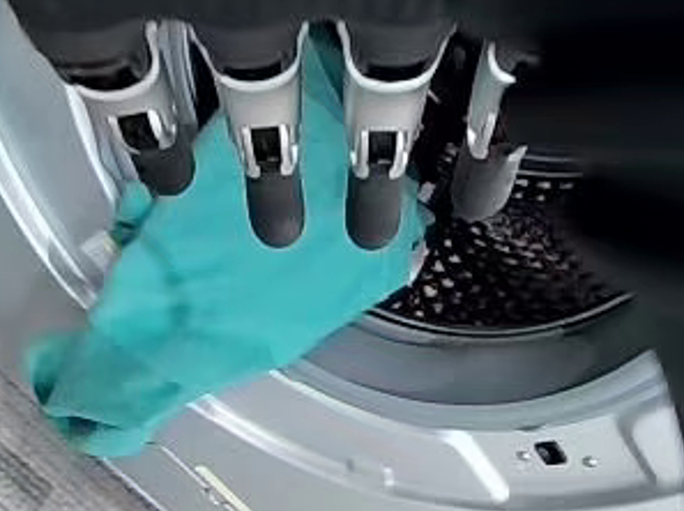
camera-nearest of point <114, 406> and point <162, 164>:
point <162, 164>
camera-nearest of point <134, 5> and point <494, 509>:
point <134, 5>
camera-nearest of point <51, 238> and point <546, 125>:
point <546, 125>
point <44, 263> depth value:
0.44m
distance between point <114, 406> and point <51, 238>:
0.11m
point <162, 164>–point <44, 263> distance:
0.31m
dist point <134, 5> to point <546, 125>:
0.05m
